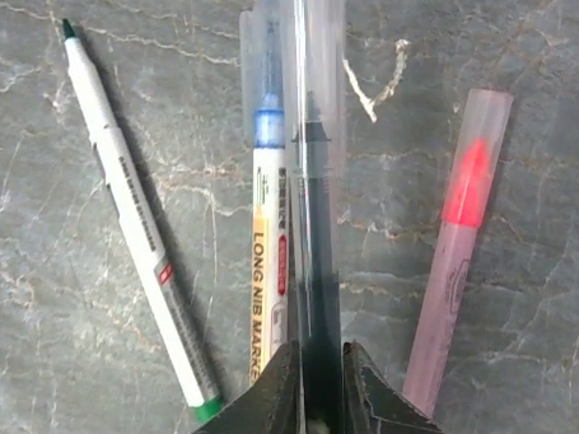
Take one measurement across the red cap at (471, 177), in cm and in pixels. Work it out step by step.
Physical span ≈ 2.5 cm
Opposite edges: (460, 224), (481, 138)
Span in the image = √((481 − 460)² + (224 − 138)²) = 89 px
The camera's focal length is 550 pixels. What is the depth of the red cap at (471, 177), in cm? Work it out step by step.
Distance = focal length × physical span ÷ span in the image = 550 × 2.5 ÷ 89 = 15.4 cm
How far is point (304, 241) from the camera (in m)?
0.137
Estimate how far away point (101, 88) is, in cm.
17.1
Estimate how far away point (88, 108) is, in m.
0.170
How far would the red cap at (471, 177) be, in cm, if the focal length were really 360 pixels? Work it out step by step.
Distance = focal length × physical span ÷ span in the image = 360 × 2.5 ÷ 89 = 10.1 cm
